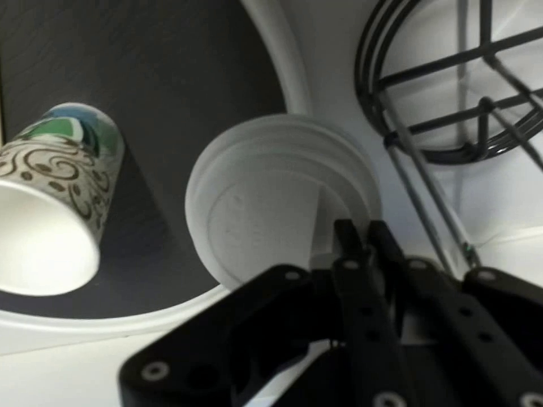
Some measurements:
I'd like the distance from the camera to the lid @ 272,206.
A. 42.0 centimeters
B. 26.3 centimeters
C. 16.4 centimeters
C. 16.4 centimeters

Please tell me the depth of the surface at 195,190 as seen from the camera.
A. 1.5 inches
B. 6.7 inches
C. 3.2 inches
B. 6.7 inches

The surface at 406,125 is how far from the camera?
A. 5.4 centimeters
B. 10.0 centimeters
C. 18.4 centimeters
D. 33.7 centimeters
D. 33.7 centimeters

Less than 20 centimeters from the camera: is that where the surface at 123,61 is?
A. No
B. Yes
A. No

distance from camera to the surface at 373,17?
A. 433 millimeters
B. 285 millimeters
B. 285 millimeters

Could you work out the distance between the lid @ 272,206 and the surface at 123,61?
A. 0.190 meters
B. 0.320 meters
A. 0.190 meters

